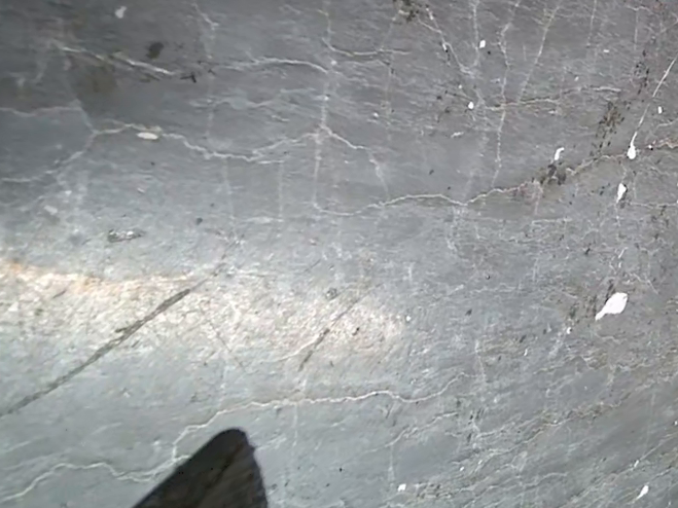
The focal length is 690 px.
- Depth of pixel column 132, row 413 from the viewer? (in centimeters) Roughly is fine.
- ~17cm
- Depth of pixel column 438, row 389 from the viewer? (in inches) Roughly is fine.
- ~8in
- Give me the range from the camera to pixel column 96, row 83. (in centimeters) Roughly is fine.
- ~14cm
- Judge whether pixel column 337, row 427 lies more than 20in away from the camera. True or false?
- false
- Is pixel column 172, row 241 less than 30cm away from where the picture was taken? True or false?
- true
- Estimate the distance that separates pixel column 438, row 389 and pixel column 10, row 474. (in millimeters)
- ~91mm
